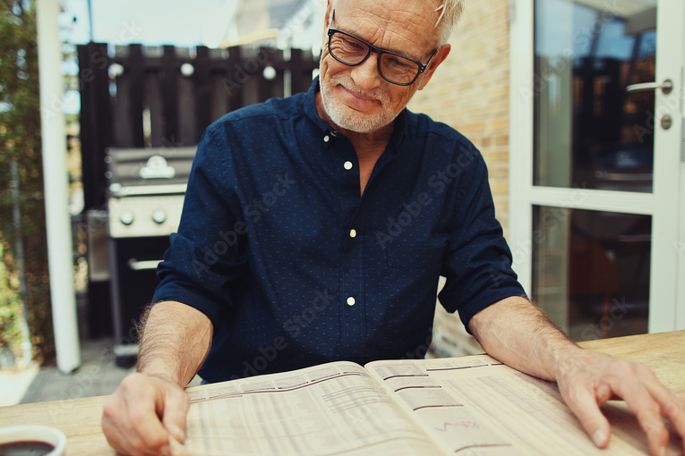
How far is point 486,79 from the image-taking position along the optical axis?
311 centimetres

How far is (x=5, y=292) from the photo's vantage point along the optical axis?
126 inches

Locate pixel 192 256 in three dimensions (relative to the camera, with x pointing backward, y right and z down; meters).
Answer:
(-1.11, -0.34, 0.06)

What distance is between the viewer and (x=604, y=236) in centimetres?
262

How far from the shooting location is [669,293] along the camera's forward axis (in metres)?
2.02

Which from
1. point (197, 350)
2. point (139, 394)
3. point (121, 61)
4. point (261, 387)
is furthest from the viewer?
point (121, 61)

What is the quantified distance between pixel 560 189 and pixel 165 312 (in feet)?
7.56

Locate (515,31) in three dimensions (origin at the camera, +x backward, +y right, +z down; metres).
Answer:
(-2.86, 0.99, -1.13)

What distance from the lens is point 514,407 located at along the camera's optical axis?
2.50ft

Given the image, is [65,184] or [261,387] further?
[65,184]

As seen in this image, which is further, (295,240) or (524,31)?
(524,31)

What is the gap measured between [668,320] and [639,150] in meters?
0.79

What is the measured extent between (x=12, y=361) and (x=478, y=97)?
359cm

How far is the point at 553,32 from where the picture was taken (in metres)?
2.74

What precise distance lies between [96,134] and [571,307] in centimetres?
357

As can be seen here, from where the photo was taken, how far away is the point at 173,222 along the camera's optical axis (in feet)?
10.5

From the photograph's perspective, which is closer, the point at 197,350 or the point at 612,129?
the point at 197,350

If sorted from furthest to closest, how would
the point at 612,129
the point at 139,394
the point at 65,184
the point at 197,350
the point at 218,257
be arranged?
1. the point at 65,184
2. the point at 612,129
3. the point at 218,257
4. the point at 197,350
5. the point at 139,394

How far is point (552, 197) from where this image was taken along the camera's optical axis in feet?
8.93

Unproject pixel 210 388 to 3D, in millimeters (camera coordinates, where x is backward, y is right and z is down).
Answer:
(-782, -210, 255)

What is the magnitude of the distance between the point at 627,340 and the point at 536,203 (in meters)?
1.88

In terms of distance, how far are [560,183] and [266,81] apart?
2442 millimetres

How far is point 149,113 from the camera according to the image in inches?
152
